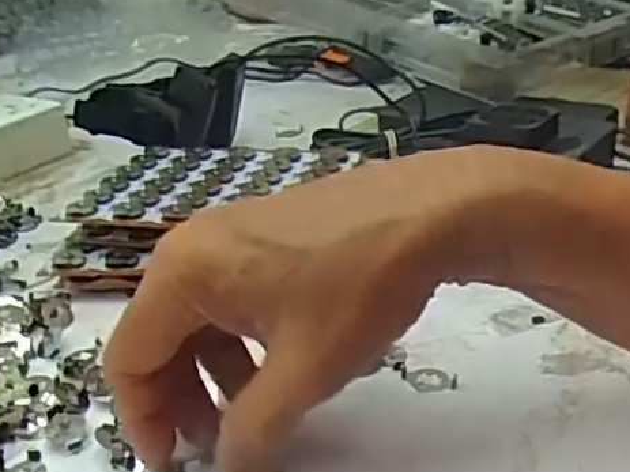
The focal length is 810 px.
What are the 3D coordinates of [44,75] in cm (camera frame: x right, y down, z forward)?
(-28.8, -17.1, 84.5)

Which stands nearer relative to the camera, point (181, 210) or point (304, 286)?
point (304, 286)

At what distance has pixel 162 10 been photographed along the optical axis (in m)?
1.08

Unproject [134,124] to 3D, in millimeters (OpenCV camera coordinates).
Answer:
(-124, -76, 547)

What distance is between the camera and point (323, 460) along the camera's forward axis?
0.30 meters

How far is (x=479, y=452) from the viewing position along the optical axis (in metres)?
0.30

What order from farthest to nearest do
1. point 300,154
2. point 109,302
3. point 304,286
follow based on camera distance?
point 300,154 > point 109,302 > point 304,286

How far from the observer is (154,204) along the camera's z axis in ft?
1.45

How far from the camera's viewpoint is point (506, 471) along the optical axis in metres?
0.29

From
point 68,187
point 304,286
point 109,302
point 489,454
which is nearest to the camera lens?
point 304,286

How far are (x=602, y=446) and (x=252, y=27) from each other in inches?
28.52

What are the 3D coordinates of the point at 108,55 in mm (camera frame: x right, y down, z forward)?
(-236, -206, 909)

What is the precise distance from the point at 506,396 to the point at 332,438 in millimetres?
73

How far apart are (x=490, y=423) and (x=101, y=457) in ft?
0.49

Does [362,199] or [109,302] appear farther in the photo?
[109,302]

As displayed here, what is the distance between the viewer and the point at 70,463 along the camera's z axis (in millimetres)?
306

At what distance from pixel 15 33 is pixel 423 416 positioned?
83.5cm

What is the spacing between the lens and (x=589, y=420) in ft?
1.02

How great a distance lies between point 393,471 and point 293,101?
48.6 centimetres

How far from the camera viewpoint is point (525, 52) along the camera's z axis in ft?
1.93

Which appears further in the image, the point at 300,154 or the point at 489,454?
the point at 300,154

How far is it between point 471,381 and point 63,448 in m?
0.17

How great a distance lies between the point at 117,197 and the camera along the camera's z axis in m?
0.46
